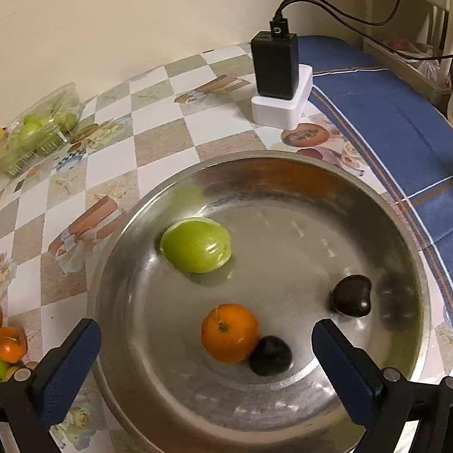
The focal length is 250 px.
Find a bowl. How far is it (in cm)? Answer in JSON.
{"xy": [303, 223], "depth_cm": 18.8}
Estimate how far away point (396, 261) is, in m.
0.138
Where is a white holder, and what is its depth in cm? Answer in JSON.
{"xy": [268, 111], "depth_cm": 22.4}
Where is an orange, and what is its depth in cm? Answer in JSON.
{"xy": [230, 329], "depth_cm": 13.9}
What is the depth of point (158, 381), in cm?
16.1
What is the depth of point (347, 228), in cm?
17.2
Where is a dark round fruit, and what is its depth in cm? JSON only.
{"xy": [271, 357], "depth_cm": 13.5}
